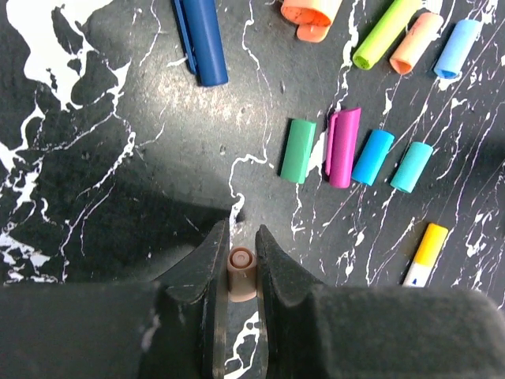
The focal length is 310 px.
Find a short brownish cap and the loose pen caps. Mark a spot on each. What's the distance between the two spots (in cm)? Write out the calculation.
Short brownish cap: at (241, 272), depth ~ 12.8 cm
Loose pen caps: at (343, 147), depth ~ 15.9 cm
Gap across the image ~ 7.7 cm
Depth gap = 15.9 - 12.8 = 3.1 cm
Total distance = sqrt(gap across the image**2 + depth gap**2) = sqrt(7.7**2 + 3.1**2) = 8.3 cm
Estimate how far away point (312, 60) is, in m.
0.148
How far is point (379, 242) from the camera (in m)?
0.206
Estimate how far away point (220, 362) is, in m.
0.094
